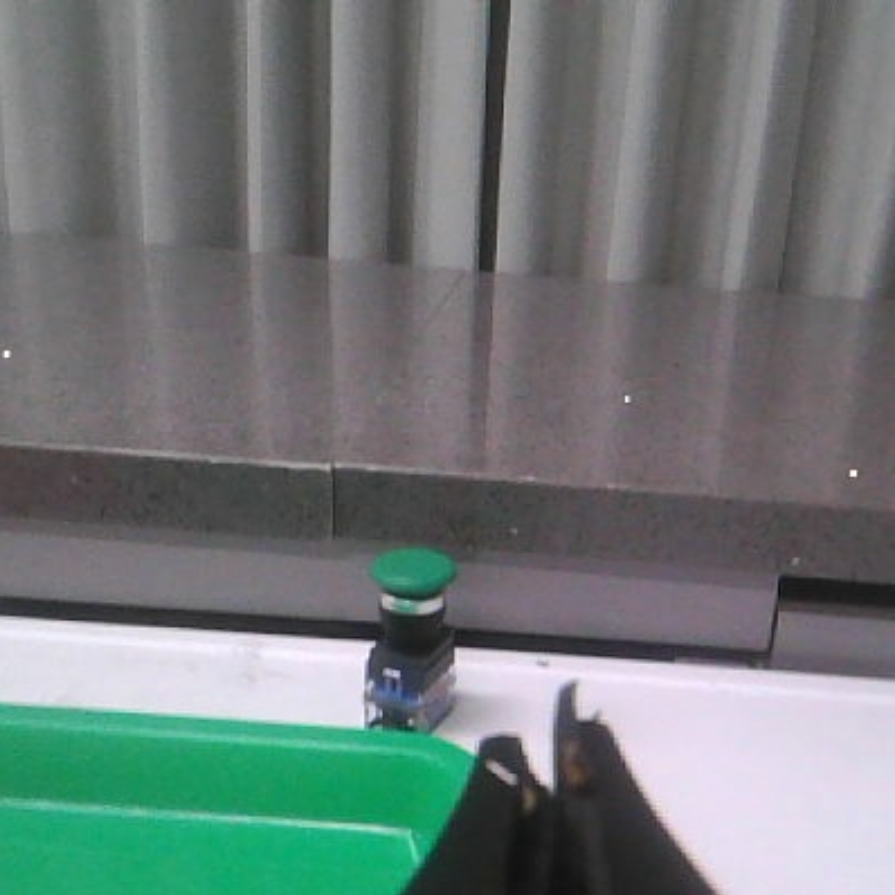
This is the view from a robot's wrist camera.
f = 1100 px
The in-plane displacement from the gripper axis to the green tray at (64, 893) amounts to 16.3 centimeters to the left and 18.5 centimeters down.
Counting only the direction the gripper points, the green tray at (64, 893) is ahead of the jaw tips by 21.3 centimeters.
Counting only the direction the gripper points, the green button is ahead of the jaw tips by 33.4 centimeters.
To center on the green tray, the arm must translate left.
